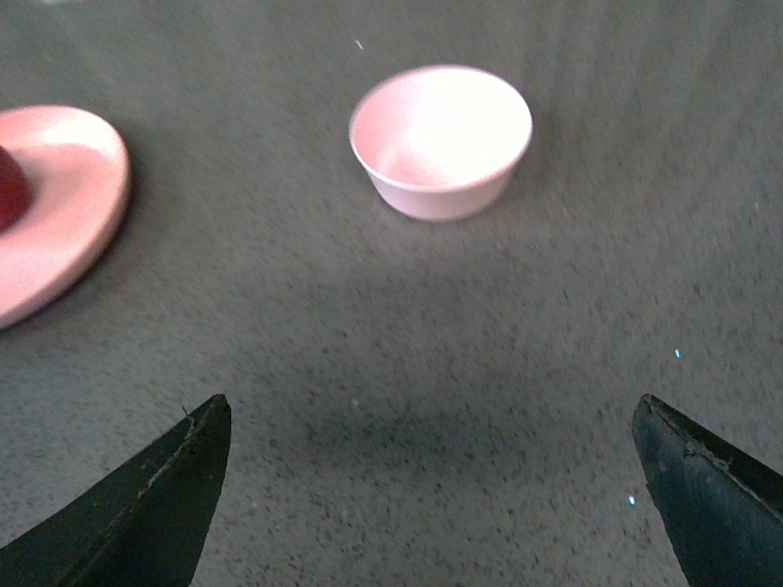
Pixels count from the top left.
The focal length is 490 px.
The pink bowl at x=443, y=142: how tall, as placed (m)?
About 0.04m.
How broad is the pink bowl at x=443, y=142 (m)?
About 0.12m.
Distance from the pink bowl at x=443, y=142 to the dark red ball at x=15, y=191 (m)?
About 0.33m.
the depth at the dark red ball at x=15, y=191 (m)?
About 0.37m.
